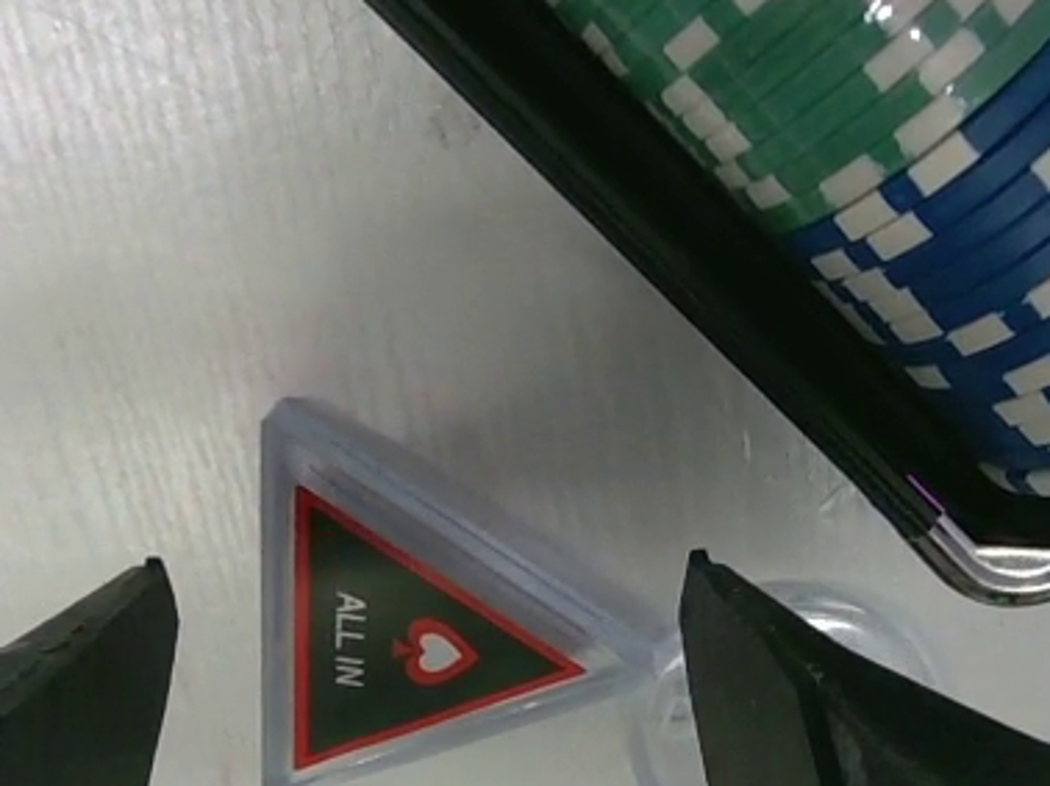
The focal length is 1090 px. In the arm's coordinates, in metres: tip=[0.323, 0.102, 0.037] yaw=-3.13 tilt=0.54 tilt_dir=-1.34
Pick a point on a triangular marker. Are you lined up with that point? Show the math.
Triangular marker: at (423, 620)
Where the gripper would land: (448, 533)
Offset right in the image ≈ -0.004 m
Offset up in the image ≈ -0.013 m
Image right, in the arm's axes = (cos(yaw), sin(yaw)) = (cos(-3.13), sin(-3.13)) = (-1.000, -0.012)
Image up, in the arm's axes = (-sin(yaw), cos(yaw)) = (0.012, -1.000)
Move = offset right × image right + offset up × image up = -0.004 × (-1.000, -0.012) + (-0.013) × (0.012, -1.000) = (0.004, 0.013) m
Target = tip + move = (0.323, 0.102) + (0.004, 0.013) = (0.327, 0.115) m
Distance to move = √(0.004² + 0.013²) = 0.014 m
Lined up (within 0.02 m)? 0.014 < 0.02, so yes
